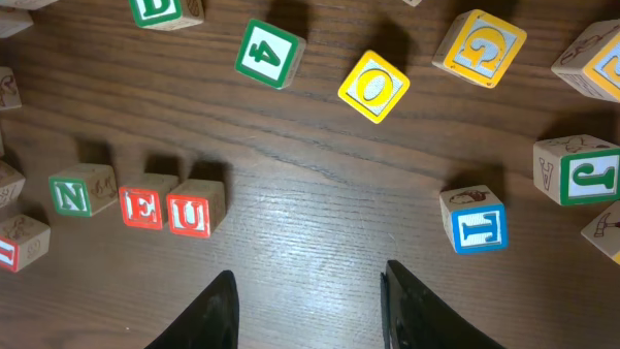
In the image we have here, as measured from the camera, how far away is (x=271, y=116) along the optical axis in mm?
226

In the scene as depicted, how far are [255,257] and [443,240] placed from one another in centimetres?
14.2

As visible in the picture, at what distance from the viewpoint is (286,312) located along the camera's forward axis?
0.924ft

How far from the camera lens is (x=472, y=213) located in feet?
0.651

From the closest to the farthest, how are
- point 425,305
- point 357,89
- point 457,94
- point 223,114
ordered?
1. point 425,305
2. point 357,89
3. point 457,94
4. point 223,114

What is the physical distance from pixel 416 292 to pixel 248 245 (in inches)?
8.12

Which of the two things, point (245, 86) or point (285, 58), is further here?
point (245, 86)

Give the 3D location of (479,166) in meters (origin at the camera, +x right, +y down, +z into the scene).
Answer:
(0.110, -0.005, 0.219)

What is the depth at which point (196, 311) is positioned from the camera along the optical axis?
0.231 feet

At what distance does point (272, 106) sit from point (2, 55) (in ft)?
0.676

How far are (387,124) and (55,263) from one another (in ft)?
1.044

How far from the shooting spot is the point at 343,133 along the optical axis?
0.734 feet

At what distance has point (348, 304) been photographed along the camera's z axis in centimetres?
27.0

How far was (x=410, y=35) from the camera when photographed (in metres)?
0.198

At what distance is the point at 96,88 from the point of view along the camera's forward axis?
23.6cm

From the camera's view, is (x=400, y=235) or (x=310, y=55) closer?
(x=310, y=55)

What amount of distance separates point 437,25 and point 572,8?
6.9 cm

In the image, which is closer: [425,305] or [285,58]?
[425,305]

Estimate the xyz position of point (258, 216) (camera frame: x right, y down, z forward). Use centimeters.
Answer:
(-3.9, 3.2, 25.4)

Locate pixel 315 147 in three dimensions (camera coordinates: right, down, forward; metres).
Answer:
(0.003, -0.019, 0.229)

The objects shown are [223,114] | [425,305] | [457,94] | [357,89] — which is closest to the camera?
[425,305]

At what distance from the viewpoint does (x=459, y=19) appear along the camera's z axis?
7.13 inches

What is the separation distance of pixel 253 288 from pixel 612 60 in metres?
0.270
